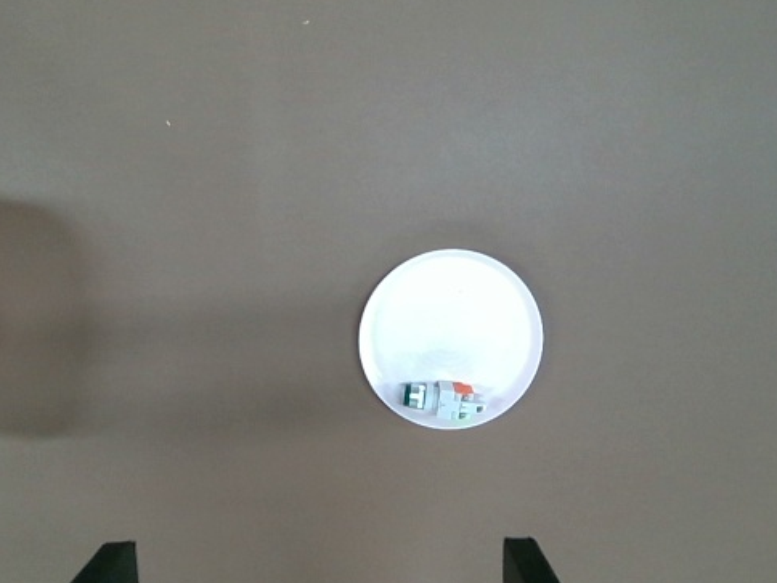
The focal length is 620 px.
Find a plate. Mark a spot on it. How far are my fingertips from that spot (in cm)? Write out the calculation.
Where the fingertips would meet: at (320, 551), depth: about 16.4 cm
Plate: at (451, 315), depth: about 63.1 cm
Forward = object depth - fingertip depth = 63.1 - 16.4 = 46.7 cm
Right of the fingertips: about 10.2 cm
Down from the fingertips: about -7.0 cm
Distance = sqrt(forward^2 + right^2 + down^2) = sqrt(46.7^2 + 10.2^2 + (-7.0)^2) = 48.3 cm
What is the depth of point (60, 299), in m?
0.65
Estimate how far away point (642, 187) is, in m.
0.61
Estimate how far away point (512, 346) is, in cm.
63.2
